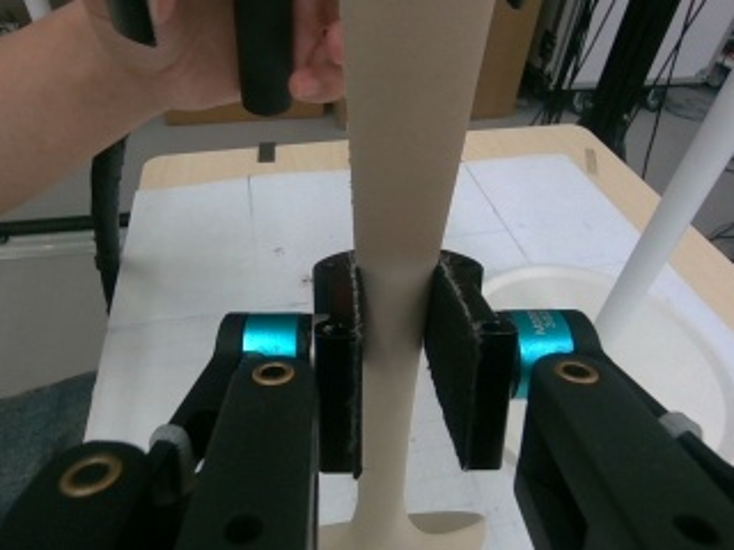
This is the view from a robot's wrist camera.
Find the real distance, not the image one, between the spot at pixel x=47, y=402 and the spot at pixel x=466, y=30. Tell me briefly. About 49.6 cm.
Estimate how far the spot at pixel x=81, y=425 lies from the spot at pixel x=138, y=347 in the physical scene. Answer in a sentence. I'd say 10.7 cm.
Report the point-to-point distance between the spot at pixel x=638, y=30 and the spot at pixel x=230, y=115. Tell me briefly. About 131.4 cm.
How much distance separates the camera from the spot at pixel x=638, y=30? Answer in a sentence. That's 128.4 cm.
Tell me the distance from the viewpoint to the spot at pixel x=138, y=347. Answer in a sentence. The depth is 38.0 cm.
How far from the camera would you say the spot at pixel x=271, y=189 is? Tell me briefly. 54.3 cm from the camera.
